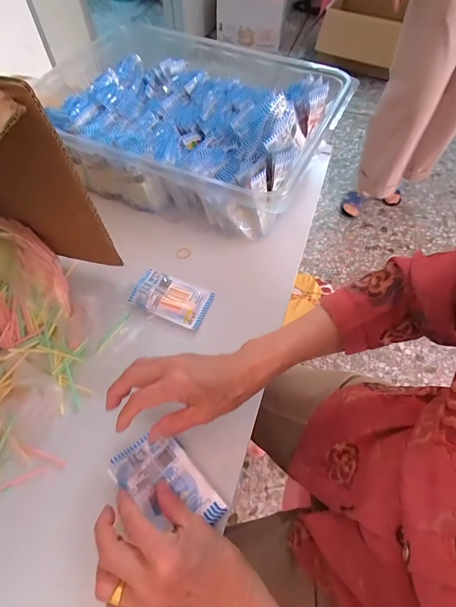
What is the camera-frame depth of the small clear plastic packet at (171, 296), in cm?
46.8
